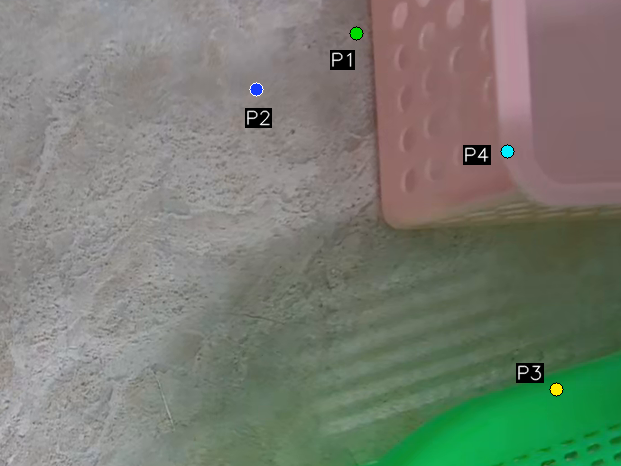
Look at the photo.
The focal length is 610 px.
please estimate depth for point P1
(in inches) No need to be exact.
Maybe 11 inches.

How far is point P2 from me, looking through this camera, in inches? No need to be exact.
Somewhere near 11 inches.

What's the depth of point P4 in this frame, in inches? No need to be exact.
It's 8 inches away.

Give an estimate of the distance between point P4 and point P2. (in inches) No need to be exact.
Estimated: 4 inches.

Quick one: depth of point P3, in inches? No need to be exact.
Maybe 7 inches.

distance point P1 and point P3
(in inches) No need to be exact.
That's roughly 6 inches.

